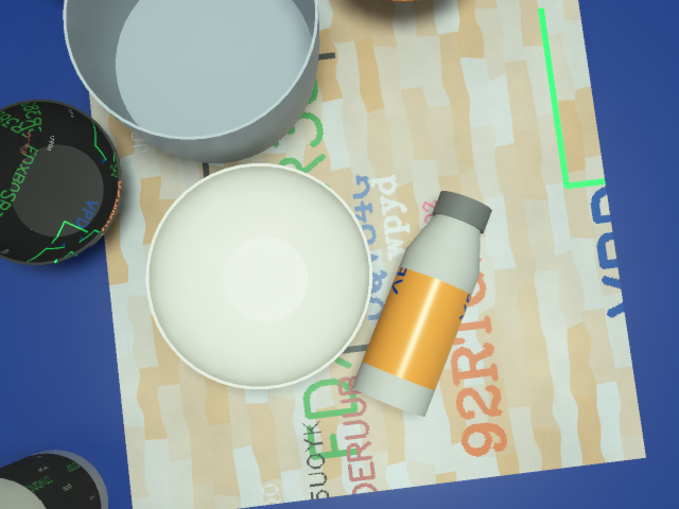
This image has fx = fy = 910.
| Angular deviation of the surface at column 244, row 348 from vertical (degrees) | 53 deg |
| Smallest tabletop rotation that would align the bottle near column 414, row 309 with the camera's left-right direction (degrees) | 68 deg |
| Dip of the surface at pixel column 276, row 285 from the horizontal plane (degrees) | 0 deg |
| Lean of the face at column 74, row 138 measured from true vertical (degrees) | 40 deg |
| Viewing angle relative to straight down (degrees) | 4 deg |
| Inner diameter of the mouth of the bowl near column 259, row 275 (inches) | 4.6 inches |
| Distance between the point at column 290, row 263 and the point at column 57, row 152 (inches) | 5.8 inches |
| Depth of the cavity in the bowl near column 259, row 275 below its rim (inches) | 1.5 inches |
